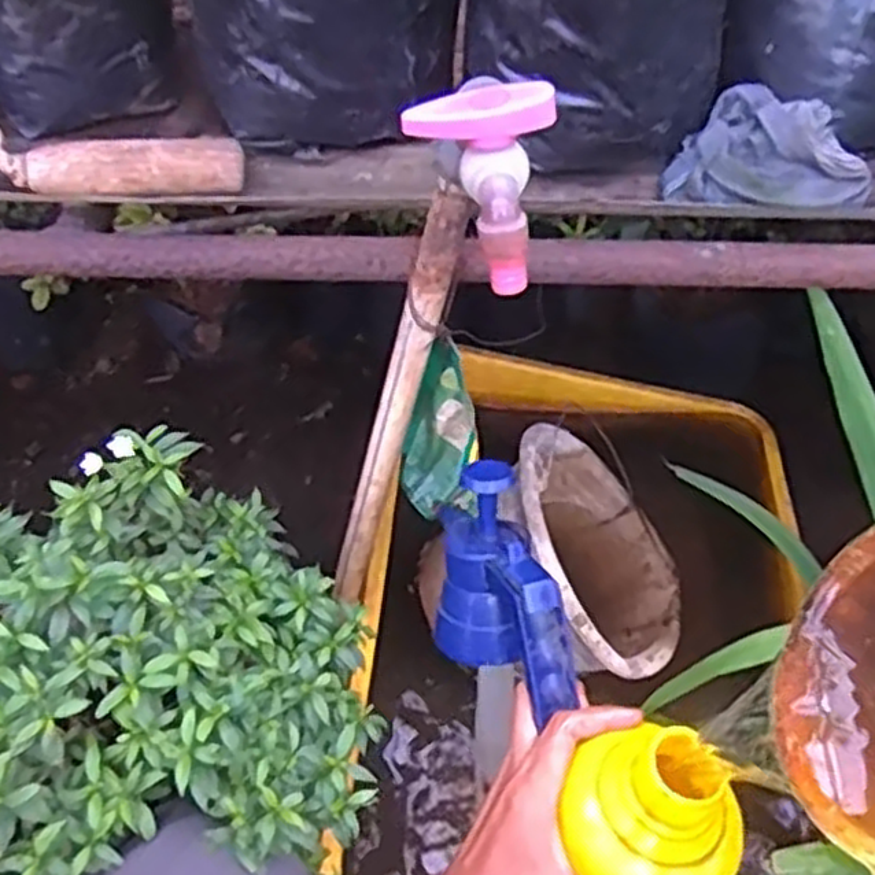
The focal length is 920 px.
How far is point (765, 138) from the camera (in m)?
0.51
